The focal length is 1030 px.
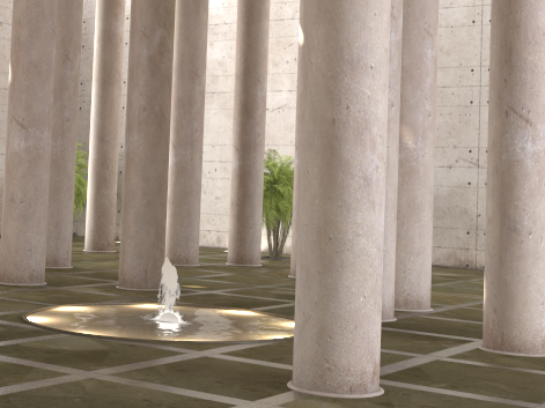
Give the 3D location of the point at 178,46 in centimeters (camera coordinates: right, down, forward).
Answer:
(-218, -367, 2371)

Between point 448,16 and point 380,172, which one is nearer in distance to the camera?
point 380,172

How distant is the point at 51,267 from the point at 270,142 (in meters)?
10.5

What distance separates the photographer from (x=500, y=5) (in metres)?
12.6

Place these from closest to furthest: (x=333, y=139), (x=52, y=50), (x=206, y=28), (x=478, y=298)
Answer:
(x=333, y=139)
(x=52, y=50)
(x=478, y=298)
(x=206, y=28)

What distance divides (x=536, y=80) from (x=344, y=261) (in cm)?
445

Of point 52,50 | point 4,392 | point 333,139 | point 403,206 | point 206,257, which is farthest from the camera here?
point 206,257

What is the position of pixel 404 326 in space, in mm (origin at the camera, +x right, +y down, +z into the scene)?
(1816, 1692, 14658)

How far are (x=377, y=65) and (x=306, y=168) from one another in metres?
1.15

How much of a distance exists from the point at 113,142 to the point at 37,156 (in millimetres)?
9662

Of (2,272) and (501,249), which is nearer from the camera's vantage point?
(501,249)

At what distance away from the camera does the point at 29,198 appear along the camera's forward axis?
57.6 feet

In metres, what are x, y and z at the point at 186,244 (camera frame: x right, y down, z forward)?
(-1.98, 0.93, 23.71)

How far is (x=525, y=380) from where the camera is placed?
10.8m

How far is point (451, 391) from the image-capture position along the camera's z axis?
9.96m

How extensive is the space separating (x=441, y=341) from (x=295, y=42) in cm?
1775

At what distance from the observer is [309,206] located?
949cm

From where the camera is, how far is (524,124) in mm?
12472

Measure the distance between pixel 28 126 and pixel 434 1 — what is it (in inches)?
282

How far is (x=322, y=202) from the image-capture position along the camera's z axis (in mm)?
9403

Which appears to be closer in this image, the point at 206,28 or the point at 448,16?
the point at 206,28

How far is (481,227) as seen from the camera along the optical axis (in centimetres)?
2697

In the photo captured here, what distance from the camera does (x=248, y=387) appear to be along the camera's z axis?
376 inches
